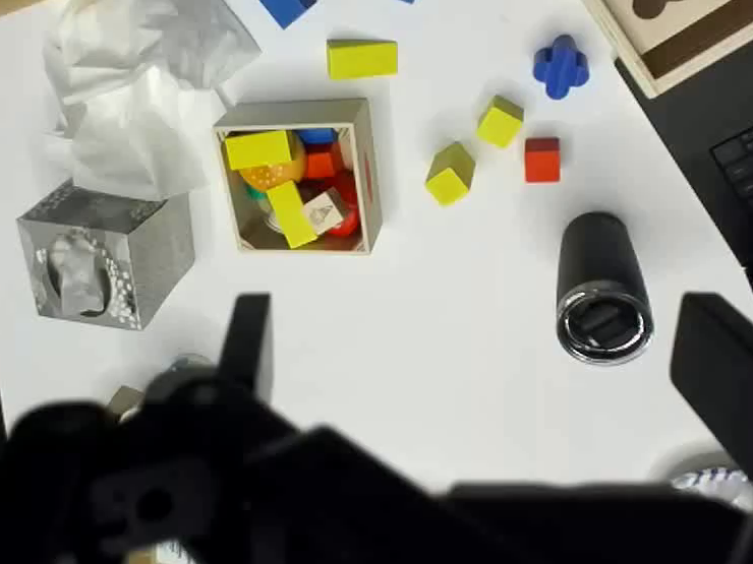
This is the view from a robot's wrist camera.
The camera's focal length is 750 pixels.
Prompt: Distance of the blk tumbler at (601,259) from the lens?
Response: 23.3 in

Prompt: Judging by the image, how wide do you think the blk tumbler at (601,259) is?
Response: 2.5 in

